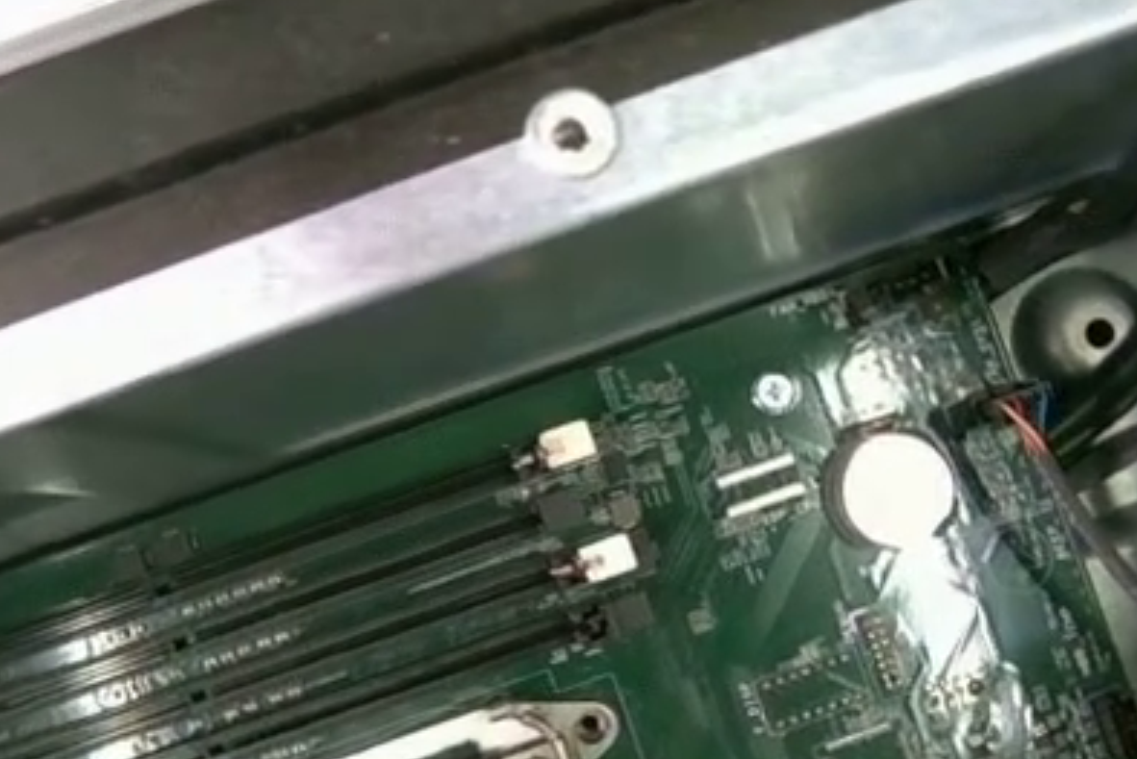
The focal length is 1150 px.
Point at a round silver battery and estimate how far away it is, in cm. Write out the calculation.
Location: (890, 486)
Opposite edges: (821, 484), (959, 484)
Span in the image = 959 - 821 = 138 px
Actual span ~ 2.4 cm
Distance = focal length * actual span / span in the image = 1150 * 2.4 / 138 = 20.0 cm
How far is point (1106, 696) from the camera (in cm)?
20.6
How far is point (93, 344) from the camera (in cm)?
6.3
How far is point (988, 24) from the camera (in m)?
0.063
